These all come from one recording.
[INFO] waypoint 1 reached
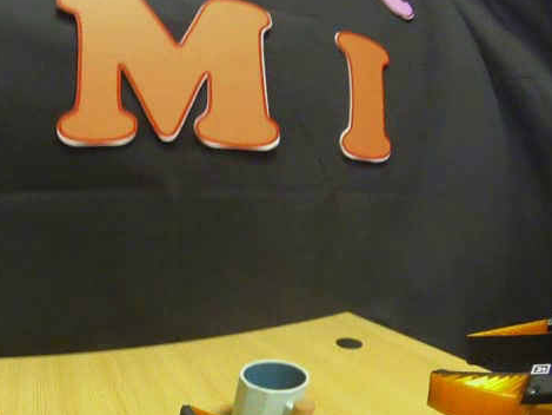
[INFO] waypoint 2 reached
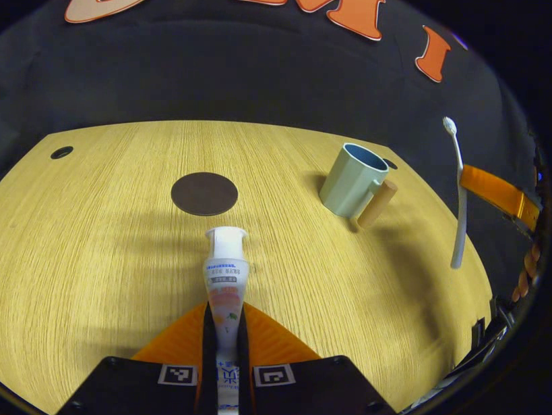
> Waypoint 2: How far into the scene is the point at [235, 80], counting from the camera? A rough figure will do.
Roughly 0.43 m from the viewpoint.
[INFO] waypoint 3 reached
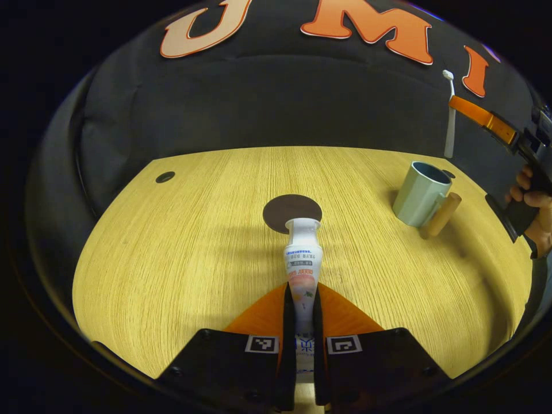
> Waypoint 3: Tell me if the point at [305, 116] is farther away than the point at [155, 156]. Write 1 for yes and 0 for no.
0
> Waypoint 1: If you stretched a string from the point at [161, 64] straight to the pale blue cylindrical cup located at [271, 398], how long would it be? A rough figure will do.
Roughly 0.59 m in a straight line.
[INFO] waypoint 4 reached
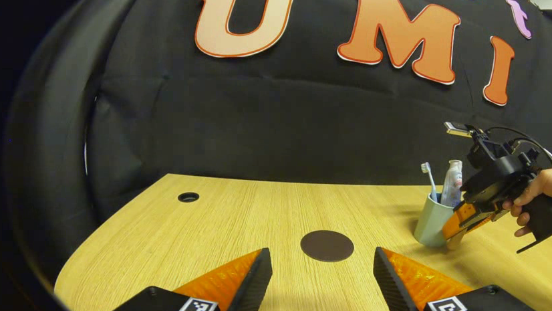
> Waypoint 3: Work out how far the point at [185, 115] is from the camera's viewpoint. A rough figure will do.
Somewhere near 0.46 m.
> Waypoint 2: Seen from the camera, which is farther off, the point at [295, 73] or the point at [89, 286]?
I think the point at [295, 73].
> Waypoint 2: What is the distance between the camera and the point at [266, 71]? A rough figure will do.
I'd estimate 0.42 m.
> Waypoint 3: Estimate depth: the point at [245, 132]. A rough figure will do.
Maybe 0.53 m.
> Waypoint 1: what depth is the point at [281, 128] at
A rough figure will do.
It's 0.73 m away.
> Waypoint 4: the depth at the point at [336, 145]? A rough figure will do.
0.60 m.
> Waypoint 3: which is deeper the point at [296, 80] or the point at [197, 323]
Farther: the point at [296, 80]
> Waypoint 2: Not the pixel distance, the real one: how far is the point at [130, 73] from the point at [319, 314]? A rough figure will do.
Looks like 0.64 m.
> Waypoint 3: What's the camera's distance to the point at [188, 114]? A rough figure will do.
Approximately 0.46 m.
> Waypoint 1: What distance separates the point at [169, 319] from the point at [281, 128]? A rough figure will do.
0.46 m or so.
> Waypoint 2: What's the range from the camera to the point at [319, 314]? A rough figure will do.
Roughly 0.20 m.
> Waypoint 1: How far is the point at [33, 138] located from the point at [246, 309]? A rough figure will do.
approx 0.54 m
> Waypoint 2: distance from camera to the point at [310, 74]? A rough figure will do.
It's 0.45 m away.
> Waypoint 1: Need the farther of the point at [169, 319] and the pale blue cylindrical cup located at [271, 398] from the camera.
the point at [169, 319]
